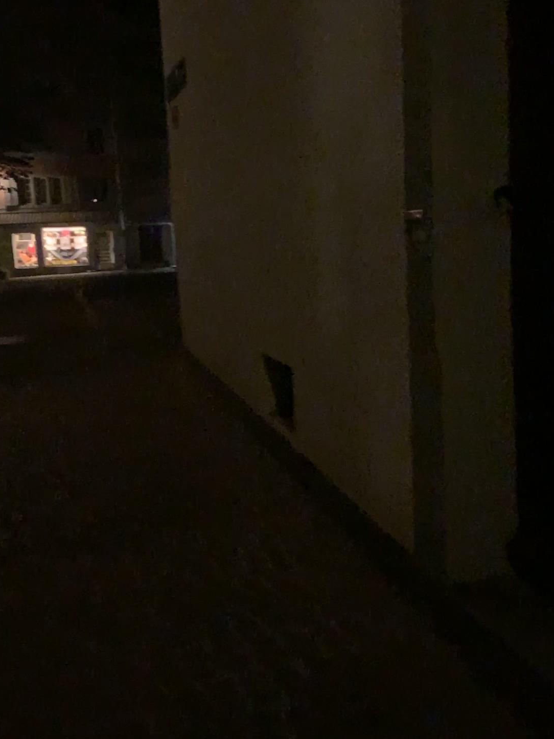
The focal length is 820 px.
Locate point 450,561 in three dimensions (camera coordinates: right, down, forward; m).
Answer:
(0.59, 0.65, 2.81)

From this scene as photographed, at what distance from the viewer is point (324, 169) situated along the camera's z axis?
3.52 meters

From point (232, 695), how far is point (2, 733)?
66 cm

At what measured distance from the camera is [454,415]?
8.93 ft

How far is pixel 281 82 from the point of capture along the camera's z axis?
3981 millimetres

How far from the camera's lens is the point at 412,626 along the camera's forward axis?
111 inches

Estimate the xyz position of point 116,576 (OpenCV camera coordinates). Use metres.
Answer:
(-0.64, 0.82, 3.30)

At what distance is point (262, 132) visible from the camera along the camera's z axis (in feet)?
14.3

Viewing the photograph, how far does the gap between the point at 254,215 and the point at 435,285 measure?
220cm

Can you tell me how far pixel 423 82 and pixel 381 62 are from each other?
13.8 inches

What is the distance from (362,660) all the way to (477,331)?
112 cm

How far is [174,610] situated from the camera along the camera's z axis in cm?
302

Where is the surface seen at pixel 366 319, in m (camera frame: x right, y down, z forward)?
(0.35, -0.20, 3.20)

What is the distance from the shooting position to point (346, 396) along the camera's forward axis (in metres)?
3.47

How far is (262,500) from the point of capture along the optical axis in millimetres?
4035

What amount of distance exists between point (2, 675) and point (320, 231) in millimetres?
2155

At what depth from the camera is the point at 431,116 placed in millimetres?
2487

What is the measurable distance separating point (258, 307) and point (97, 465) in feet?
4.20
